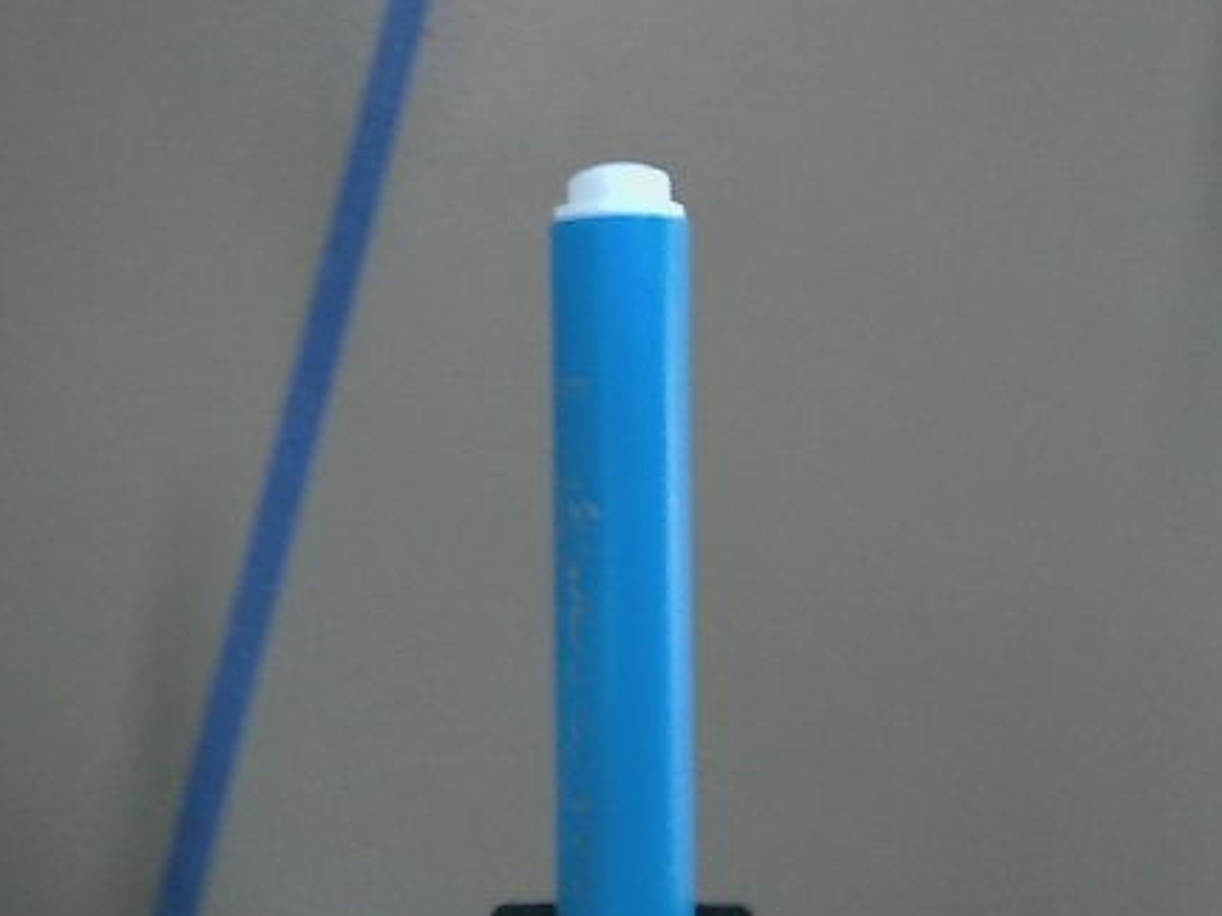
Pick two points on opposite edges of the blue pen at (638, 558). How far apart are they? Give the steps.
Actual size ≈ 1.3 cm
Endpoints: (558, 559), (691, 558)
Apparent size = √((691 - 558)² + (559 - 558)²) = 133 px
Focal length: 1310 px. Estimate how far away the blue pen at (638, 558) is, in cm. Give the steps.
Depth = focal length · actual size / apparent size = 1310 · 1.3 / 133 = 12.8 cm
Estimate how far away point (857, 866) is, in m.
0.350
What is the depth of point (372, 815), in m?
0.316
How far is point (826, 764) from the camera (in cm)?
34.7
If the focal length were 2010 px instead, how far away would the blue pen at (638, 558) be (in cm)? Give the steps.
Depth = focal length · actual size / apparent size = 2010 · 1.3 / 133 = 19.6 cm
